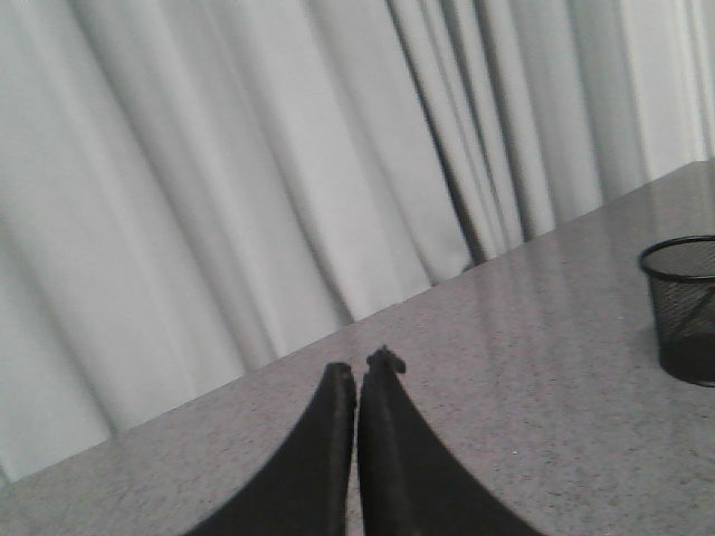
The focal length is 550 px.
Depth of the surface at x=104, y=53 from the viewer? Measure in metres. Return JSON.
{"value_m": 0.569}
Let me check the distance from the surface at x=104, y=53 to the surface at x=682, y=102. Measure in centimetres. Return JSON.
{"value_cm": 92.6}
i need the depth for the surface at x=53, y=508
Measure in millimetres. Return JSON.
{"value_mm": 494}
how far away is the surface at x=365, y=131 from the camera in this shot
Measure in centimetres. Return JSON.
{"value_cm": 71.3}
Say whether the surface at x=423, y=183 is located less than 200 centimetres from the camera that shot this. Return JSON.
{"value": true}
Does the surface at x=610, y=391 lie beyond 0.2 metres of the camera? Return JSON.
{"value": true}
